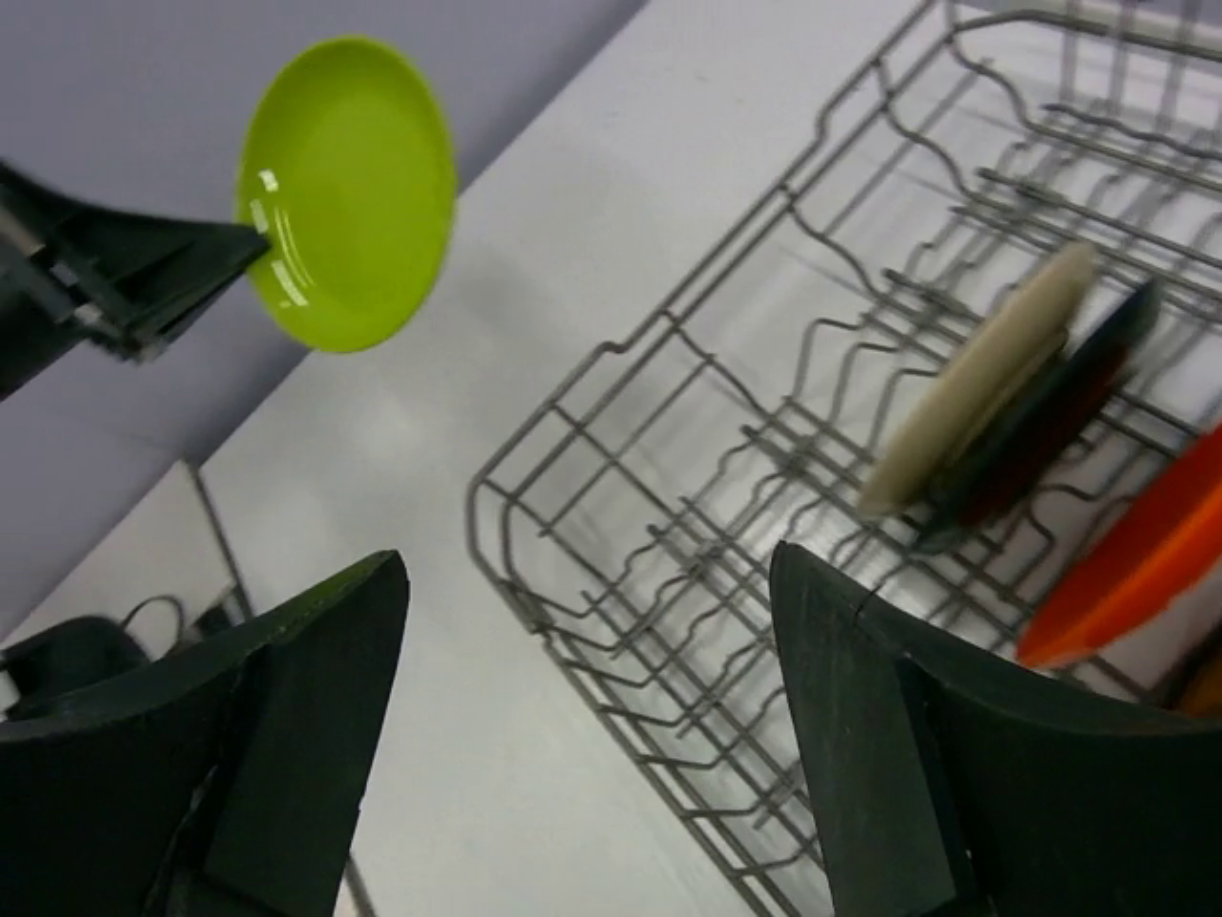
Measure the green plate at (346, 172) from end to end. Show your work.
Real size ≈ 14.8 cm
Edge pixels: (346, 37), (346, 350)
Apparent size = 350 − 37 = 313 px
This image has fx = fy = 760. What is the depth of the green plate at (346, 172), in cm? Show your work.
Distance = focal length × real size ÷ apparent size = 760 × 14.8 ÷ 313 = 35.9 cm
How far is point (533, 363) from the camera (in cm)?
57.0
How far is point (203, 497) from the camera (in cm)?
69.0
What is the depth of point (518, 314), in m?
0.599
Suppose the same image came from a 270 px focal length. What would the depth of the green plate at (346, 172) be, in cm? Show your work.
Distance = focal length × real size ÷ apparent size = 270 × 14.8 ÷ 313 = 12.8 cm
